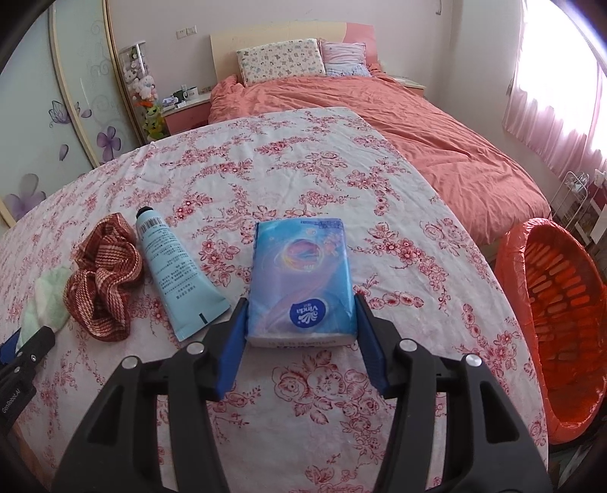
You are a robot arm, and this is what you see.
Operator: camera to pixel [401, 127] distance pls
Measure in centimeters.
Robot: 88.7 centimeters.
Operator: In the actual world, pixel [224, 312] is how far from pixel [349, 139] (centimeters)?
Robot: 23.0 centimeters.
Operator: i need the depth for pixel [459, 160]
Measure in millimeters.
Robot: 718 millimeters.
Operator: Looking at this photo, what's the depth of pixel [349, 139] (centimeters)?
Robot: 25.0 centimeters.
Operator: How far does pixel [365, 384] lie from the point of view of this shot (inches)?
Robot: 3.9 inches.
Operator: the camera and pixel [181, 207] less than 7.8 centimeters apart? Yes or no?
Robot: No.
